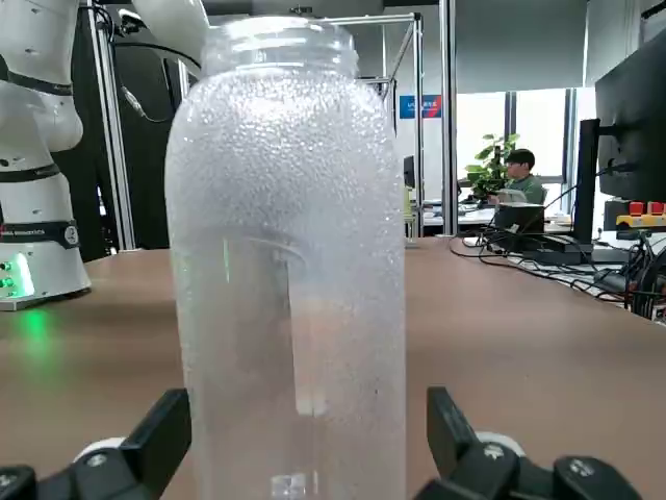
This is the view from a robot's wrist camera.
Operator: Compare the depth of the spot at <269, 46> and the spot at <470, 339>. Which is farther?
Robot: The spot at <470, 339>
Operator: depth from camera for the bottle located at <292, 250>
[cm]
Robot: 12.7 centimetres
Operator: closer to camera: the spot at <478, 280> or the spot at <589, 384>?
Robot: The spot at <589, 384>
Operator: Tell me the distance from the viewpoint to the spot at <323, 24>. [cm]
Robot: 13.0 centimetres
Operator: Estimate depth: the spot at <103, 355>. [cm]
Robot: 48.9 centimetres
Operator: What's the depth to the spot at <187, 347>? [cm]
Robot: 14.0 centimetres
